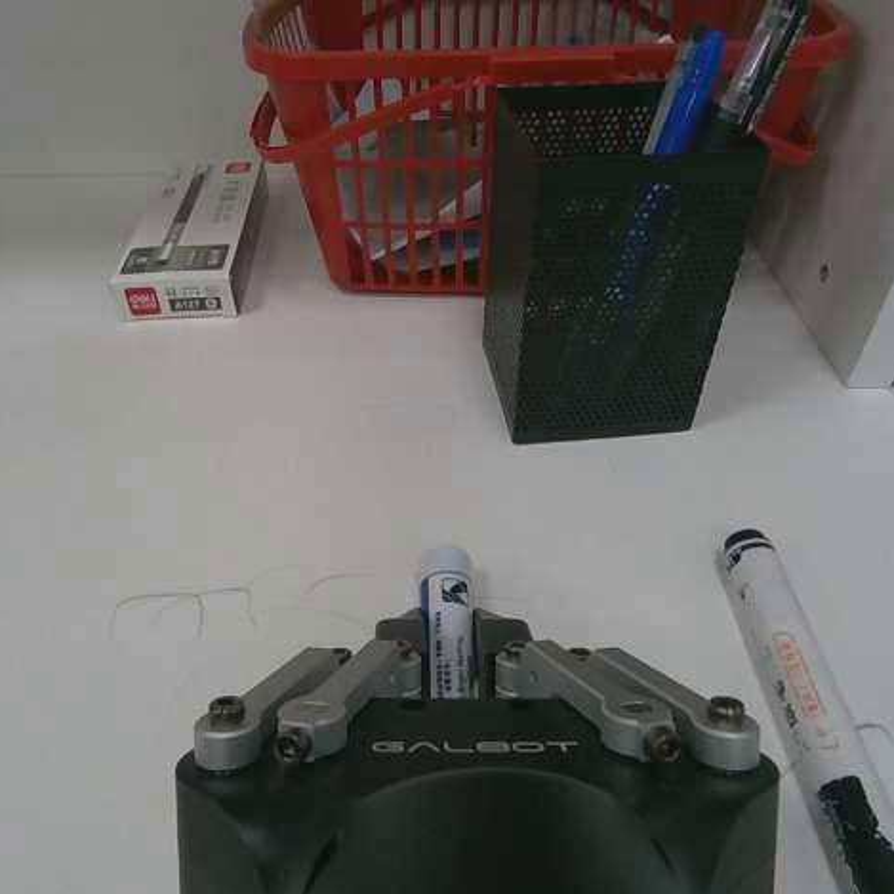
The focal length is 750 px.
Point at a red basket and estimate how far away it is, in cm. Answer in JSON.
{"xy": [570, 65], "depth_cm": 27.2}
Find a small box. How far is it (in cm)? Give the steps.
Position in the image: (189, 237)
Opposite edges: (130, 239), (256, 239)
Size in the image = 256 - 130 = 126 px
Actual size ≈ 6.3 cm
Depth = focal length * actual size / size in the image = 750 * 6.3 / 126 = 37.5 cm
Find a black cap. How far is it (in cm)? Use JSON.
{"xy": [744, 538], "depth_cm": 23.3}
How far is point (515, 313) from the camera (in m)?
0.26
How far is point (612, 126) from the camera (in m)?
0.28
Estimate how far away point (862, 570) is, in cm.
24.0
